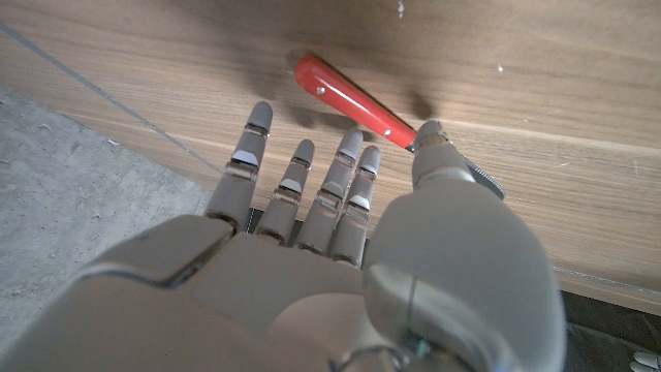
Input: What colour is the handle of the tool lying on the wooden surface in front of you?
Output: The handle is red.
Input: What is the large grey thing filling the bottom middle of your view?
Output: It is a robotic hand with its fingers extended.
Input: Which of point column 278, row 127 and the red handle at column 349, row 97 is at the greater distance from the camera?
Output: point column 278, row 127
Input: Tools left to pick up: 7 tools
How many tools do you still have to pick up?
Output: You have 7 tools left to pick up.
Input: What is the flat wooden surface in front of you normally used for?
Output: Putting things on.
Input: Work out which of point column 211, row 106 and point column 575, row 357 is closer to the camera.
Output: point column 211, row 106
